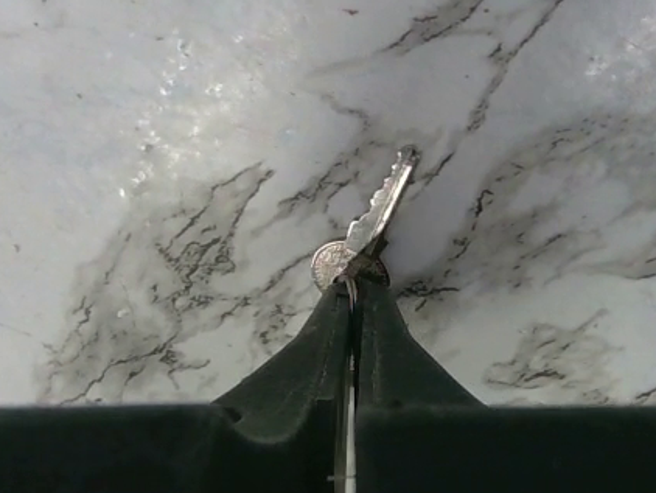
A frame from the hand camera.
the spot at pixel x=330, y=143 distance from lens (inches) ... 5
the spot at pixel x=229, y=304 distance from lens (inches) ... 7
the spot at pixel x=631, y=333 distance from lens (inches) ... 6
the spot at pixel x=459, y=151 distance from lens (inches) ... 5
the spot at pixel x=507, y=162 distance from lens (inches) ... 5
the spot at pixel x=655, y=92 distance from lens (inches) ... 5
